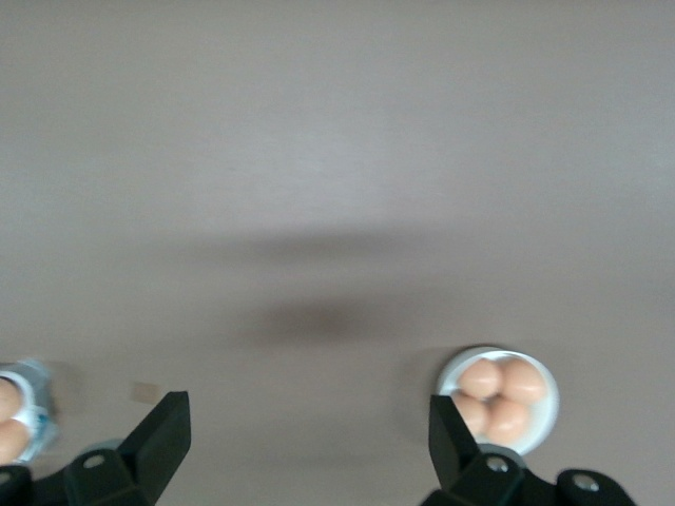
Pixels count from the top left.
The egg at <523, 387> lies to the gripper's right.
The forward offset of the egg at <523, 387> from the gripper's fingertips along the tool axis is 232 mm.
